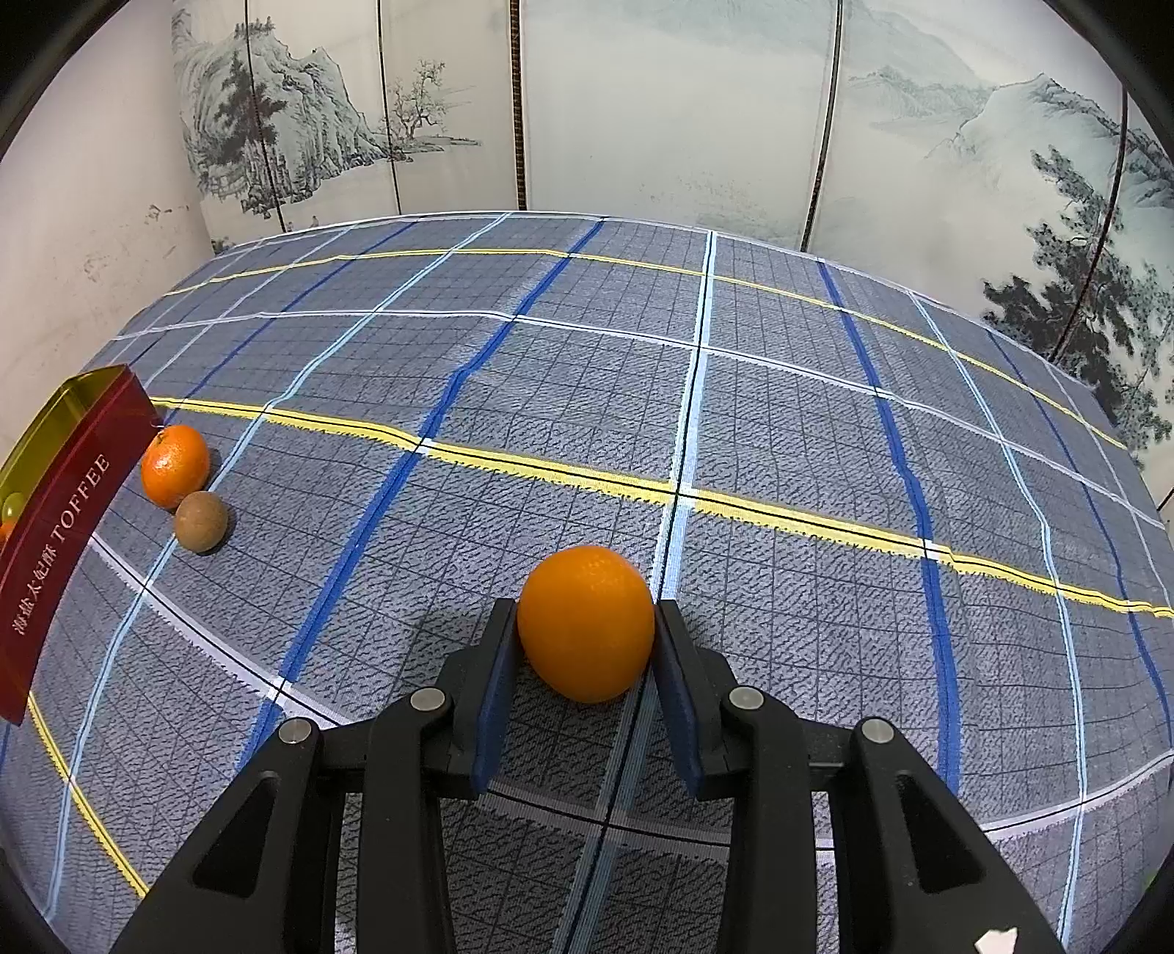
Q1. Which side of centre would the small brown fruit at (202,518) appear on in a copy of this photo wrongly mirrored left-to-right once, left or right?
A1. Right

Q2. If a reach ended at the small brown fruit at (202,518) instead of the orange at (585,604), which way must the arm go to fix it, right or left?
A2. Right

